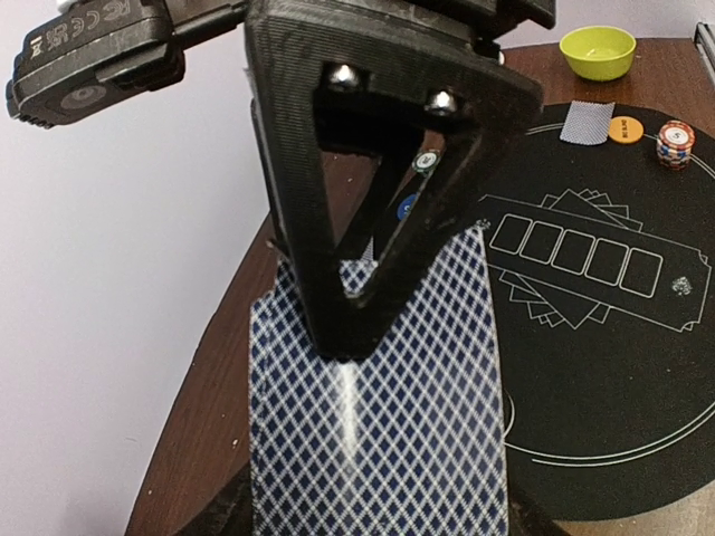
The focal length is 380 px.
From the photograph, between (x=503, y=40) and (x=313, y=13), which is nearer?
(x=313, y=13)

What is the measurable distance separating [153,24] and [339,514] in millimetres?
123

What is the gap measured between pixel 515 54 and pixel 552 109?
0.201 m

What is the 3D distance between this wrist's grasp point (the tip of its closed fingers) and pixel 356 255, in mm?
76

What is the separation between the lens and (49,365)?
380 mm

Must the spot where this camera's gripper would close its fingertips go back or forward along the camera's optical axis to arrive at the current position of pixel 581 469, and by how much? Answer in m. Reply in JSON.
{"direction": "forward", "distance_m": 0.139}

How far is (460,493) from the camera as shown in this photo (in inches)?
2.42

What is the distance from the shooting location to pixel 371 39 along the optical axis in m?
0.059

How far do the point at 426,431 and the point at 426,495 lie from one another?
0.013 meters

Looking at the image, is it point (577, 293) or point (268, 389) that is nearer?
point (268, 389)

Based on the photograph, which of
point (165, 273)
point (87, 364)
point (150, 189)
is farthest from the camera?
point (165, 273)

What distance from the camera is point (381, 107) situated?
0.072 m

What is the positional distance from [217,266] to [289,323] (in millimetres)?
551

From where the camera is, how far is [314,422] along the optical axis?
0.076m

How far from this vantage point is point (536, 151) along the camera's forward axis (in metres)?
0.410

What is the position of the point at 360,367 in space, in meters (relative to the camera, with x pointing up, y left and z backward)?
(-0.019, 0.002, -0.080)

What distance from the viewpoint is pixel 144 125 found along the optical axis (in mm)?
462

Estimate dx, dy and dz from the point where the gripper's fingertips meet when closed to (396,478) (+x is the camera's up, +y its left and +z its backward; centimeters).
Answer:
(1.4, -0.4, 2.8)

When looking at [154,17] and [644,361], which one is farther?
[644,361]

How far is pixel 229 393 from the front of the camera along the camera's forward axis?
468 mm

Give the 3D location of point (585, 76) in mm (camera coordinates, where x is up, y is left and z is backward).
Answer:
(284, -304, -413)

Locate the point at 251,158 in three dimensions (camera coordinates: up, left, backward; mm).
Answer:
(213, 205, -616)

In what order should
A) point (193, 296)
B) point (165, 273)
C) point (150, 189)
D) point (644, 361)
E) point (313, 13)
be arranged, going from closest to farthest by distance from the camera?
1. point (313, 13)
2. point (644, 361)
3. point (150, 189)
4. point (165, 273)
5. point (193, 296)

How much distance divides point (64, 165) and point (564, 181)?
631 millimetres

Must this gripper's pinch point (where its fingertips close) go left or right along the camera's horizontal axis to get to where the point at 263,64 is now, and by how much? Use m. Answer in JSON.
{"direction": "left", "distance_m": 0.020}

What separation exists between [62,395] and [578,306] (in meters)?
0.644

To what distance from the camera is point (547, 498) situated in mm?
234
